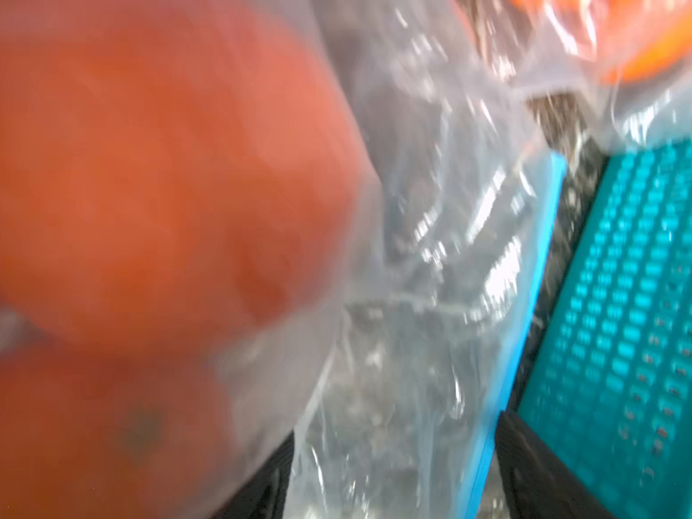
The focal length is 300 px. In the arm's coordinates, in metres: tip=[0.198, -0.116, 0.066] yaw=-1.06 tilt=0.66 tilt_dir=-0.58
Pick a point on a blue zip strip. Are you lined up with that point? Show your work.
Blue zip strip: pixel (520, 322)
Where the gripper would land if lowered vertically: (325, 356)
Offset right in the image ~ 0.153 m
Offset up in the image ~ -0.018 m (measured in the arm's xy plane; from this camera angle, the point appears above the landing spot)
Image right, in the arm's axes = (cos(yaw), sin(yaw)) = (cos(-1.06), sin(-1.06)) = (0.489, -0.872)
Image up, in the arm's axes = (-sin(yaw), cos(yaw)) = (0.872, 0.489)
Move = offset right * image right + offset up * image up = 0.153 * (0.489, -0.872) + (-0.018) * (0.872, 0.489) = (0.059, -0.142) m
Goal = tip + move = (0.198, -0.116) + (0.059, -0.142) = (0.257, -0.258) m
Length of the move = sqrt(0.059**2 + (-0.142)**2) = 0.154 m
Lined up (within 0.02 m)? 0.154 >= 0.02, so no
